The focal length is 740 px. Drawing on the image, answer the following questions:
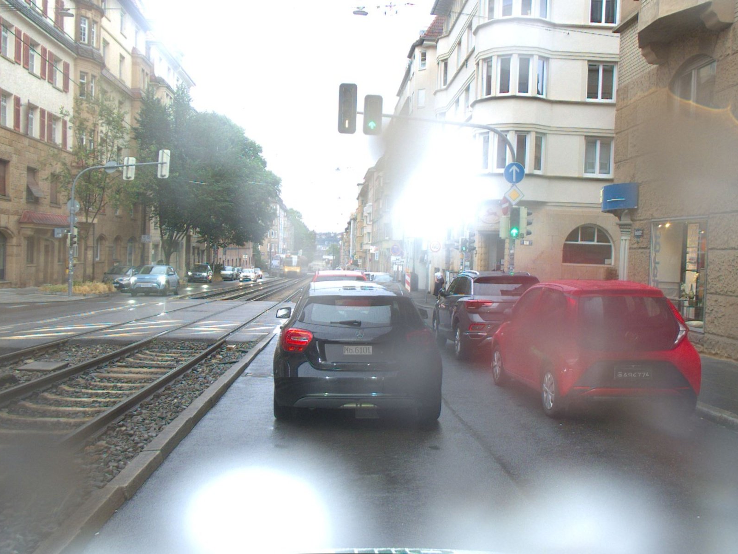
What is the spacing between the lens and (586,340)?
7.99 m

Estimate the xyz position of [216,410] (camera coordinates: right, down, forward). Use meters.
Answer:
(-1.67, 1.39, 8.12)

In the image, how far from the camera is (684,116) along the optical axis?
15835 millimetres

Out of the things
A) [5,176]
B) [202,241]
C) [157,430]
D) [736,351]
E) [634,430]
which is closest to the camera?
[157,430]

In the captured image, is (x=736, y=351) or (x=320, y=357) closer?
(x=320, y=357)

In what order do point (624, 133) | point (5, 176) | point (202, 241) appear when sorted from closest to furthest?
point (624, 133), point (5, 176), point (202, 241)

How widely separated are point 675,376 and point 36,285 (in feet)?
128

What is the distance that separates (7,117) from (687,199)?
33.4m

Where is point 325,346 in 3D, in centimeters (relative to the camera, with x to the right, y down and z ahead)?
(-43, 65, 735)

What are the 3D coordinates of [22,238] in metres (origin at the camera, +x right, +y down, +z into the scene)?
(-17.93, -1.88, 38.16)

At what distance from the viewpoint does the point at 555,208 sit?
3358 centimetres

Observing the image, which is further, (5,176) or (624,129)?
(5,176)

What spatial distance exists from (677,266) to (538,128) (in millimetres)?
17819

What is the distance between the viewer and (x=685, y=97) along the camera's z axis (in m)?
15.7

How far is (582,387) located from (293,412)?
301 centimetres

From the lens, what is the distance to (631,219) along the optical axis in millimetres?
17374

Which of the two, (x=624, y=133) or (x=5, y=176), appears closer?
(x=624, y=133)

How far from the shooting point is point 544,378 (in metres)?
8.61

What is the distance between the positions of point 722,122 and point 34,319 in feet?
57.1

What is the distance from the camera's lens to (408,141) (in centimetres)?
5976

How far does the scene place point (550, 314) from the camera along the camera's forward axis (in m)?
8.48

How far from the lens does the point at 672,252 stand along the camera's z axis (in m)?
16.3

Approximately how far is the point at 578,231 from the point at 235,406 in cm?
3252
